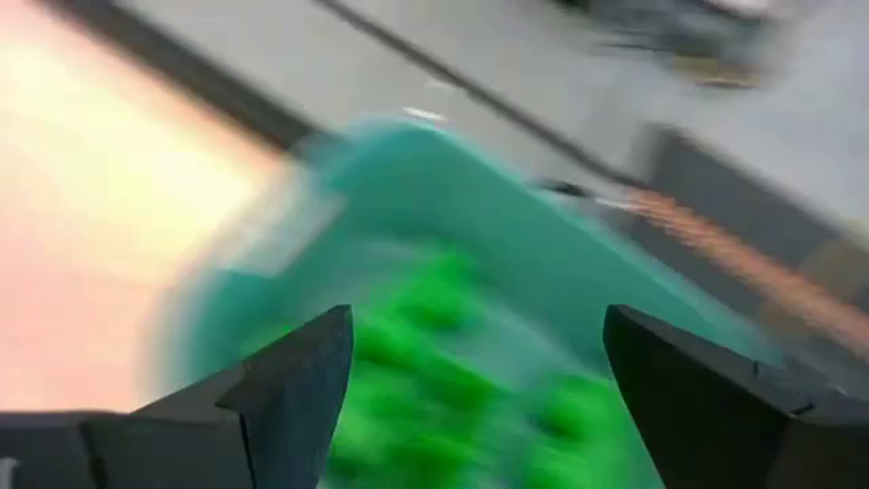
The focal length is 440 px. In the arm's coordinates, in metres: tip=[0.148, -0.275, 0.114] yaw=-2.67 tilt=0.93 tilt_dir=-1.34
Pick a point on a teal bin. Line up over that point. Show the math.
Teal bin: pixel (402, 192)
Spot straight below the gripper: (398, 393)
Offset right in the picture ≈ -0.006 m
Offset up in the picture ≈ 0.090 m
Picture right, in the arm's axes = (cos(yaw), sin(yaw)) = (cos(-2.67), sin(-2.67)) = (-0.891, -0.454)
Picture up, in the arm's axes = (-sin(yaw), cos(yaw)) = (0.454, -0.891)
Move = offset right × picture right + offset up × picture up = -0.006 × (-0.891, -0.454) + 0.090 × (0.454, -0.891) = (0.046, -0.077) m
Goal = tip + move = (0.148, -0.275) + (0.046, -0.077) = (0.194, -0.352) m
Distance to move = √(0.046² + (-0.077)²) = 0.090 m
Lined up already (within 0.02 m)? 0.090 ≥ 0.02, so no
